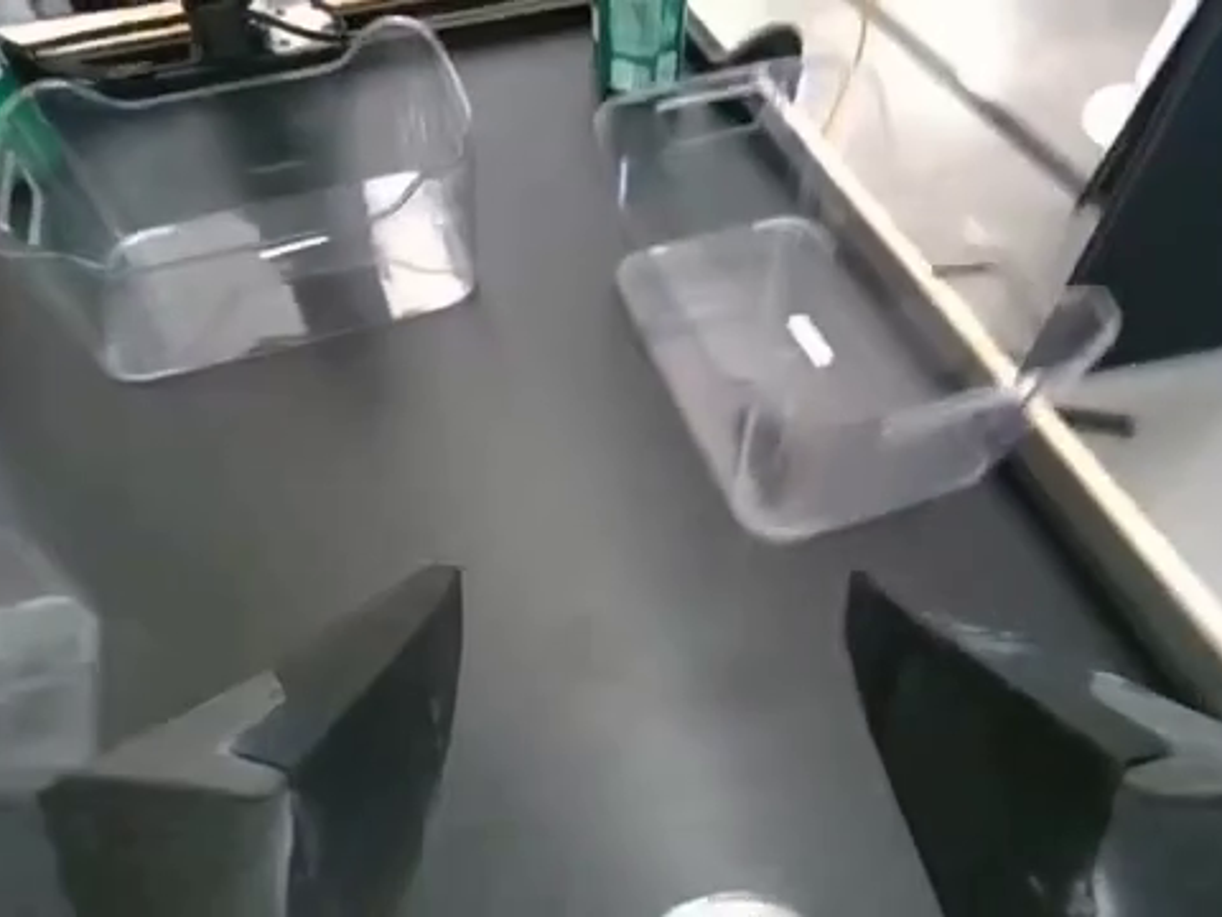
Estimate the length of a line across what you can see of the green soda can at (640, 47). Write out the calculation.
True size: about 6.7 cm
Opposite edges: (594, 47), (683, 47)
Apparent size = 683 - 594 = 89 px
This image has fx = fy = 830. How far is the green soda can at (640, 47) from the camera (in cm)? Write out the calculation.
Distance = focal length * true size / apparent size = 830 * 6.7 / 89 = 62.5 cm
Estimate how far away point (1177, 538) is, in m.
1.349
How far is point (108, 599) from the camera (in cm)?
40.1
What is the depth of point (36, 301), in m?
0.528
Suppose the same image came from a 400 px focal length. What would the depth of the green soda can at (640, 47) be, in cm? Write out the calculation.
Distance = focal length * true size / apparent size = 400 * 6.7 / 89 = 30.1 cm
